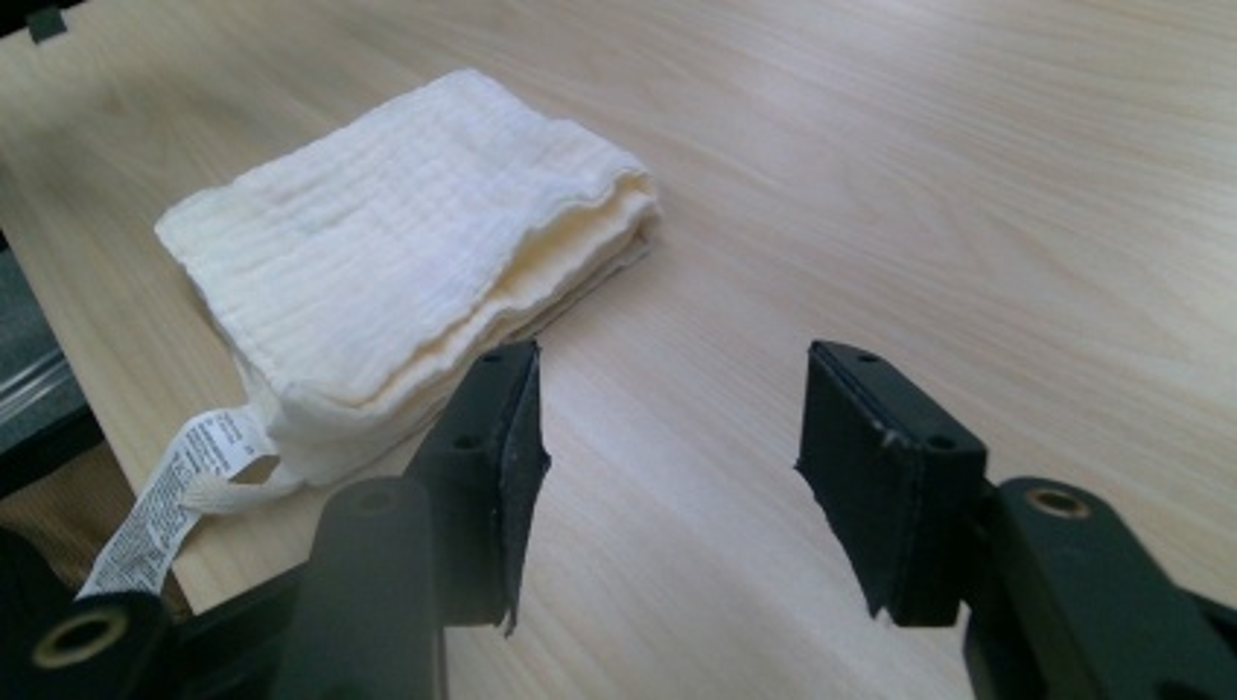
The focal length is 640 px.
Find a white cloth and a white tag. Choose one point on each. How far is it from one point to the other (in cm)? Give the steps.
White cloth: pixel (389, 252), depth ≈ 22.7 cm
White tag: pixel (220, 441), depth ≈ 19.8 cm
Offset in the image plane ≈ 7.7 cm
Depth offset = 22.7 − 19.8 = 2.9 cm
Total distance = √(offset in the image plane² + depth offset²) = √(7.7² + 2.9²) = 8.2 cm
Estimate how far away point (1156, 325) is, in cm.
18.3
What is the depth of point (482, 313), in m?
0.20
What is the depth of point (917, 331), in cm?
19.2
